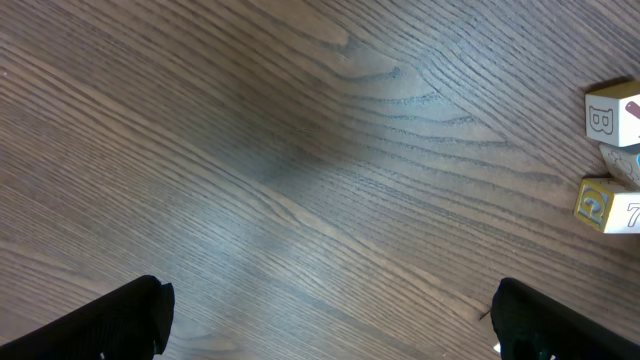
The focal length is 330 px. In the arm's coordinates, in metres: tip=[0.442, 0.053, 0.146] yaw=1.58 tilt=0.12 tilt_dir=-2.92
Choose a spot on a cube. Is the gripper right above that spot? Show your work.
Cube: pixel (612, 104)
Where the gripper would land: (325, 157)
Offset right in the picture ≈ 0.172 m
Offset up in the picture ≈ 0.043 m
Picture right, in the arm's axes = (cos(yaw), sin(yaw)) = (cos(1.58), sin(1.58)) = (-0.009, 1.000)
Picture up, in the arm's axes = (-sin(yaw), cos(yaw)) = (-1.000, -0.009)
Move = offset right × picture right + offset up × picture up = 0.172 × (-0.009, 1.000) + 0.043 × (-1.000, -0.009) = (-0.045, 0.172) m
Target = tip + move = (0.442, 0.053) + (-0.045, 0.172) = (0.397, 0.225) m
Length of the move = √((-0.045)² + 0.172²) = 0.178 m
Lined up (within 0.02 m)? 0.178 ≥ 0.02, so no
